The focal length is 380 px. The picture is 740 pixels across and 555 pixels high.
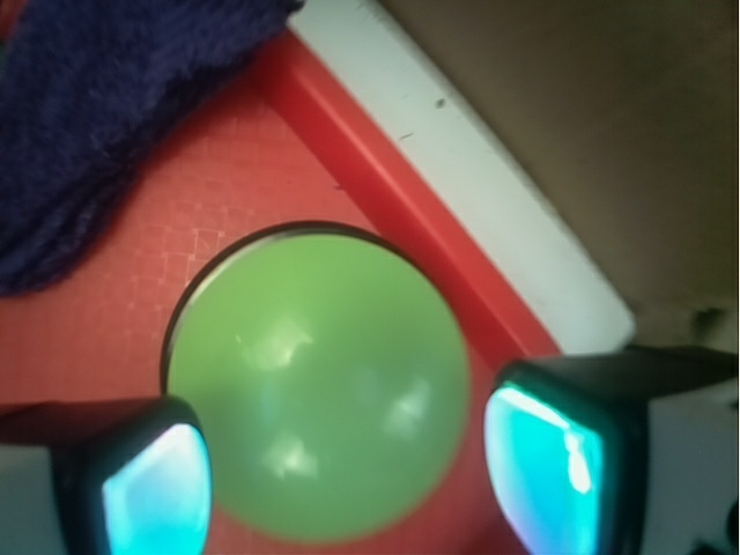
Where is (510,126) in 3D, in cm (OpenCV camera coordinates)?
(5.8, -5.7, 13.6)

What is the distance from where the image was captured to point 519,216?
143mm

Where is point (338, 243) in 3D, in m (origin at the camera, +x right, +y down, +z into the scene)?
(-0.003, -0.010, 0.092)

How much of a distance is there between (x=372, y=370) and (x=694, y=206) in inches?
4.15

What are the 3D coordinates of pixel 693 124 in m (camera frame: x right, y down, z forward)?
(0.088, -0.041, 0.088)

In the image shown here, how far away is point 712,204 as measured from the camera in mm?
97

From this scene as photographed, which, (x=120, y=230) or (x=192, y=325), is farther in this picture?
(x=120, y=230)

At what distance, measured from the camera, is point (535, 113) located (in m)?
0.12

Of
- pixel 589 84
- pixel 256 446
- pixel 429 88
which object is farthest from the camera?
pixel 429 88

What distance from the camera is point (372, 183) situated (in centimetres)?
11.9

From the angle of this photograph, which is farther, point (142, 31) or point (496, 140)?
point (496, 140)

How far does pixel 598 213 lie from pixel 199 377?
0.454 feet

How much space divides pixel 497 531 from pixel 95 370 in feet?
0.46

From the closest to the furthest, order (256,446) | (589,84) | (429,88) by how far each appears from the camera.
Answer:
(256,446)
(589,84)
(429,88)

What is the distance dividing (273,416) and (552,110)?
12.4cm

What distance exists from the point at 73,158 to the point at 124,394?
0.07 metres

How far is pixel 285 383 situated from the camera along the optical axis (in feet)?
0.27

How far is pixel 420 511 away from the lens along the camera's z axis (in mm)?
123

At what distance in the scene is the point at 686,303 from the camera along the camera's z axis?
0.12 m

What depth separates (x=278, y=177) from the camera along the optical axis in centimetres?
12.6

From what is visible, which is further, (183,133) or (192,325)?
(183,133)

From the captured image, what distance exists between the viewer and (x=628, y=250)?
13.2 cm
